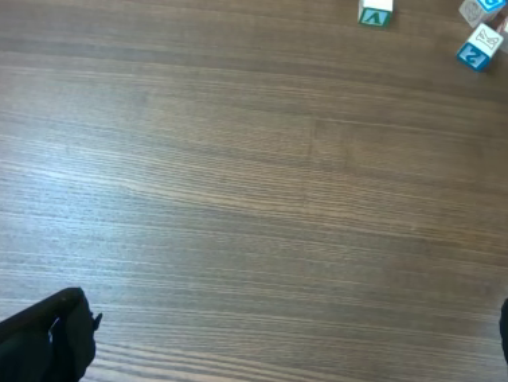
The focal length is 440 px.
Give me the side offset to the ball cube @ 475,54, measured from the fingertips. [meters]
Right by 0.177 metres.
0.48 metres forward along the gripper axis — would that still leave it short of the ball cube @ 475,54? Return a boolean.
False
